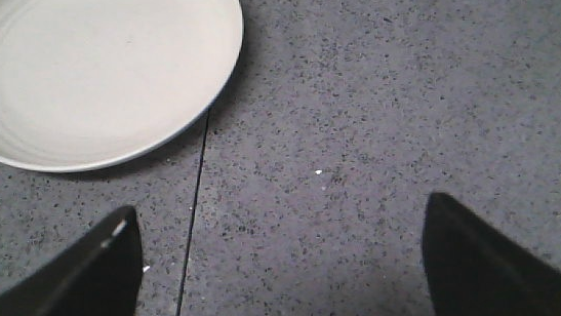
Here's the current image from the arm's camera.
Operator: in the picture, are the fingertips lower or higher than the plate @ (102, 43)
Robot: Lower.
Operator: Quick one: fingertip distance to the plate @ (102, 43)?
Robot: About 0.284 m.
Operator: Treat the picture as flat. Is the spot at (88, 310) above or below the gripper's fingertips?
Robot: Below.
